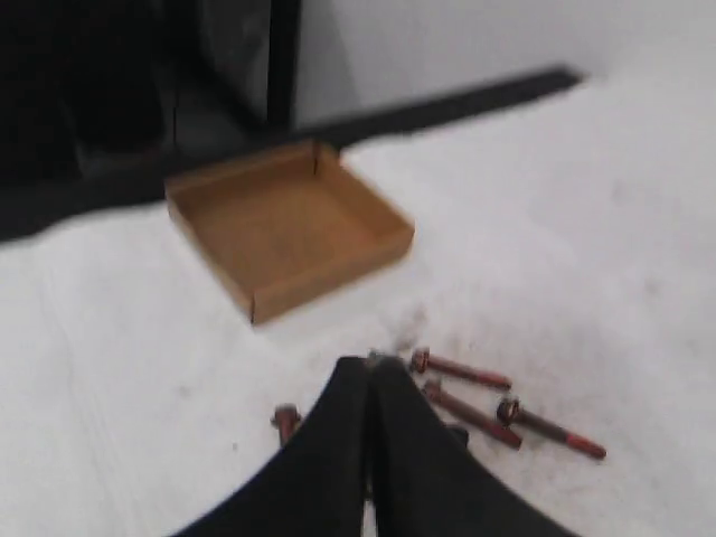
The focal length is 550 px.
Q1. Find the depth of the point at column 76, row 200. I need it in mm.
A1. 484

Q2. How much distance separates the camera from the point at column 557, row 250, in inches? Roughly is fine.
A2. 21

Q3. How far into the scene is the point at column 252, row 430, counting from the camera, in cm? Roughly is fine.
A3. 35

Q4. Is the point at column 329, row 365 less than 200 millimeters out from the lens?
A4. no

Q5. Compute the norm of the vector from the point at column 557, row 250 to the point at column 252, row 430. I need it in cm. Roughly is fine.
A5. 33

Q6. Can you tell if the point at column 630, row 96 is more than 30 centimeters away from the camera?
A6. yes

